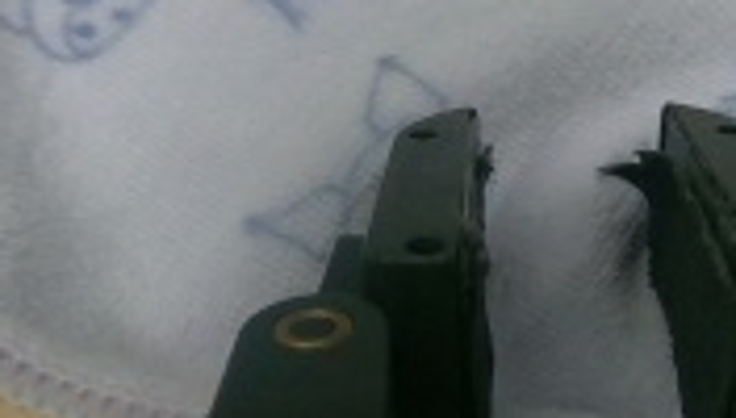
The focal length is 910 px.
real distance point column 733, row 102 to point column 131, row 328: 3.2 inches
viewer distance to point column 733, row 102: 4.5 inches
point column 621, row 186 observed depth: 4.3 inches
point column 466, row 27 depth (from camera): 5.0 inches
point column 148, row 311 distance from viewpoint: 4.4 inches
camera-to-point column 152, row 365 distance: 4.3 inches
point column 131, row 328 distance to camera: 4.4 inches
